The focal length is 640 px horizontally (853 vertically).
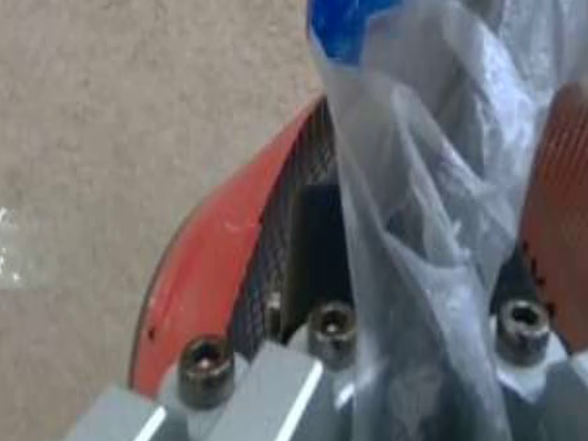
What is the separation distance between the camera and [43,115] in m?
0.451

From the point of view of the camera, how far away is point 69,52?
18.22 inches

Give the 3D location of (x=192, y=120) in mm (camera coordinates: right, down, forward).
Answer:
(-74, -56, 475)

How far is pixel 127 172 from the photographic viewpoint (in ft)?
1.497

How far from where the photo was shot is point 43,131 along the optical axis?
0.449 m

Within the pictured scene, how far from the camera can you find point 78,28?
469 millimetres

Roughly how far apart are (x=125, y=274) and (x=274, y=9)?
19.4 centimetres

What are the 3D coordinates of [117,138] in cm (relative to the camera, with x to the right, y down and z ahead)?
(-12.5, -4.4, 46.0)

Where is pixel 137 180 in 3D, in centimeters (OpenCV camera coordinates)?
(-11.0, -2.2, 45.8)

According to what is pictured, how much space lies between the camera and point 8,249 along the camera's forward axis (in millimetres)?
430

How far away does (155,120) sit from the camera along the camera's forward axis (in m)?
0.469

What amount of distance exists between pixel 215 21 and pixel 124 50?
0.234 feet

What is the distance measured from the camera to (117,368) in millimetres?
431

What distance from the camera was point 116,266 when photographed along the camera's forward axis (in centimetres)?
44.3
